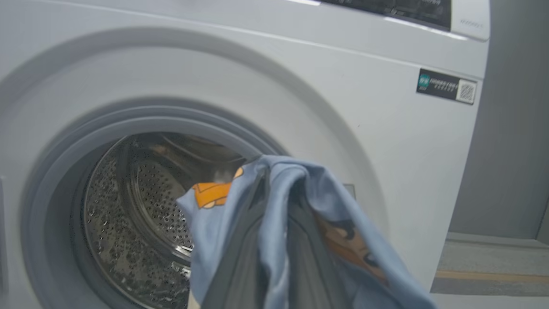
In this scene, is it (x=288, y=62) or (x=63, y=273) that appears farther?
(x=63, y=273)

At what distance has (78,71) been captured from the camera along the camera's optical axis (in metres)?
0.224

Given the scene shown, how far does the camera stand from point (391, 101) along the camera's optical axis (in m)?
0.238

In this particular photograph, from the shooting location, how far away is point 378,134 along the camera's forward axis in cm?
23.8

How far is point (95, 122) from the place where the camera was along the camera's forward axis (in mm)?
233

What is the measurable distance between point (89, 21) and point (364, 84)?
0.267 m

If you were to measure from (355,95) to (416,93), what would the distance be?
0.223 feet

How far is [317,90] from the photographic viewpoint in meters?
0.230

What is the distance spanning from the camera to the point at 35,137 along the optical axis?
231mm

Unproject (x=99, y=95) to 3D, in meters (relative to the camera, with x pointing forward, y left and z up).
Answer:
(0.229, 0.171, 0.058)

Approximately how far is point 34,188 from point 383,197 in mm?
361

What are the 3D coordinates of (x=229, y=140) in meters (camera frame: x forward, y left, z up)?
(0.240, 0.045, 0.014)

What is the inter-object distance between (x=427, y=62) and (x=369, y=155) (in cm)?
11.6

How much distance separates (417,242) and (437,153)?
0.332ft

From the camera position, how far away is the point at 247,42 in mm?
223

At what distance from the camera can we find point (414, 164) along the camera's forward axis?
0.797 feet

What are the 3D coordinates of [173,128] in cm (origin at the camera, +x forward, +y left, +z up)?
(23.8, 10.1, 2.6)

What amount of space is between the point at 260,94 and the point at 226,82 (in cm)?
3.5

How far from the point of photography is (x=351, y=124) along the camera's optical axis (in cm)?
23.5

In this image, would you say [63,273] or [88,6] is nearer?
[88,6]
